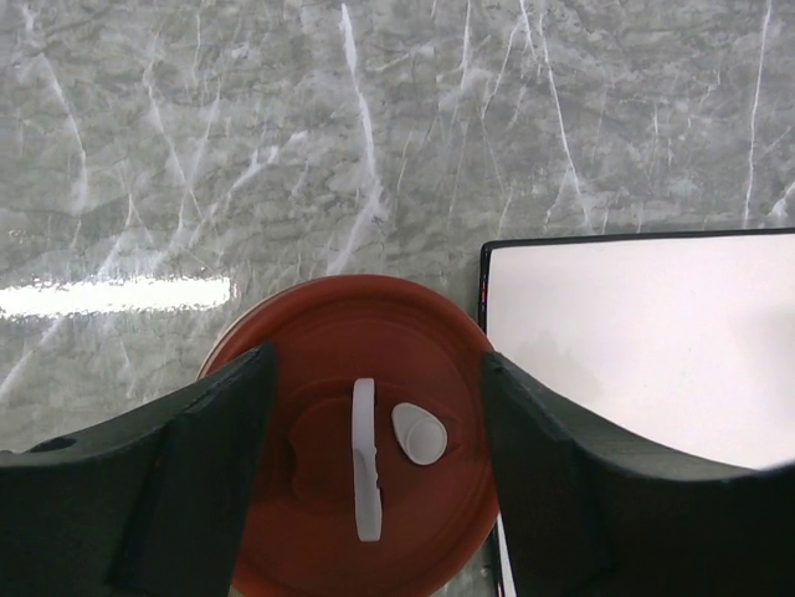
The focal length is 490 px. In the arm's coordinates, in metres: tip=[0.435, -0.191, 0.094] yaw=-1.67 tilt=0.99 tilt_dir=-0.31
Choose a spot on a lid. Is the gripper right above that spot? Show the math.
Lid: at (340, 330)
Going straight down, the gripper lands at: (367, 358)
Error right in the image: about -0.009 m
Error up in the image: about 0.008 m
Image right, in the arm's axes = (cos(yaw), sin(yaw)) = (cos(-1.67), sin(-1.67)) = (-0.099, -0.995)
Image up, in the arm's axes = (-sin(yaw), cos(yaw)) = (0.995, -0.099)
Move = error right * image right + error up * image up = -0.009 * (-0.099, -0.995) + 0.008 * (0.995, -0.099) = (0.009, 0.008) m
Goal = tip + move = (0.435, -0.191) + (0.009, 0.008) = (0.444, -0.183) m
Distance to move = sqrt(0.009^2 + 0.008^2) = 0.012 m
Lined up (within 0.02 m)? 0.012 < 0.02, so yes
